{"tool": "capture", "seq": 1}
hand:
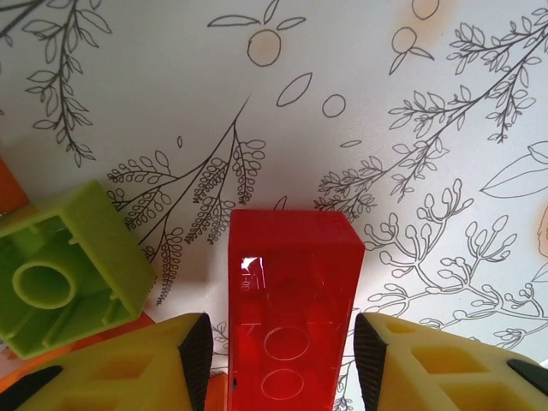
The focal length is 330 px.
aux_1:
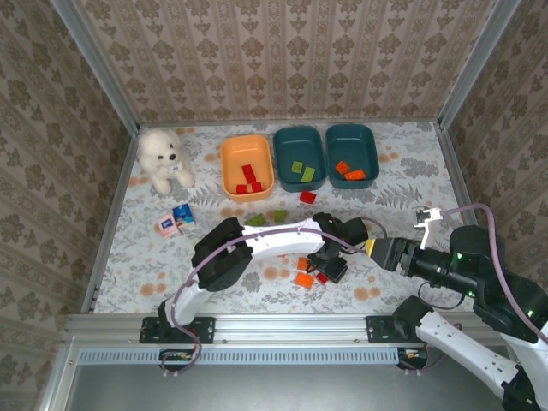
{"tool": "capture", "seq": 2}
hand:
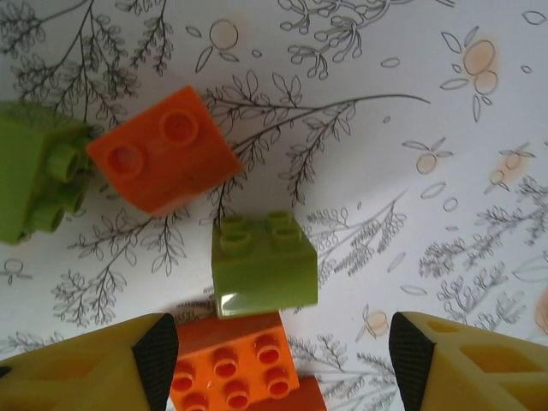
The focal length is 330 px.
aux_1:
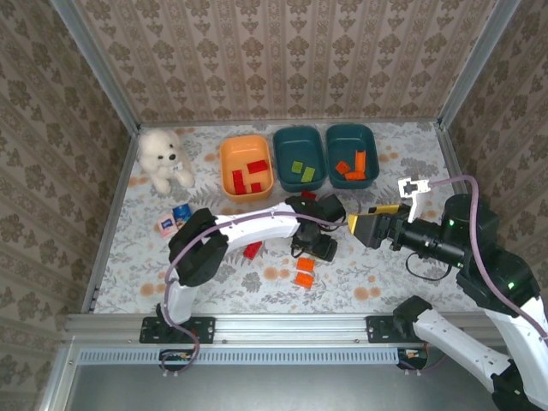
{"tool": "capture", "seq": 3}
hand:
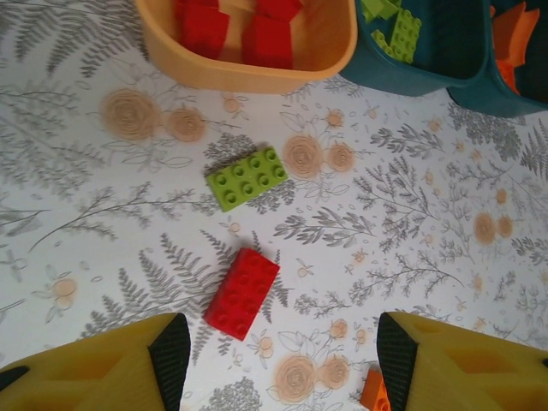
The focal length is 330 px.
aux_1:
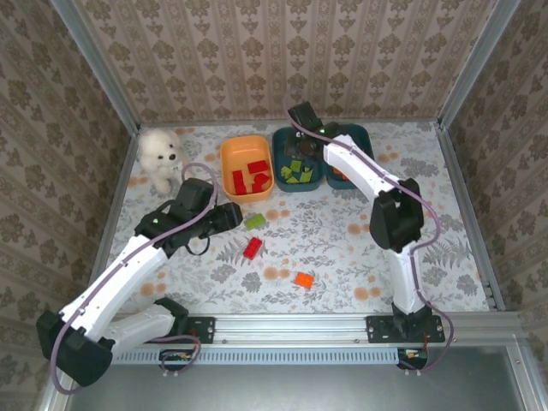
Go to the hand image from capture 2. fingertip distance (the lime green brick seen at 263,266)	1.8 cm
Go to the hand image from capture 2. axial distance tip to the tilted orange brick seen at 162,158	1.3 cm
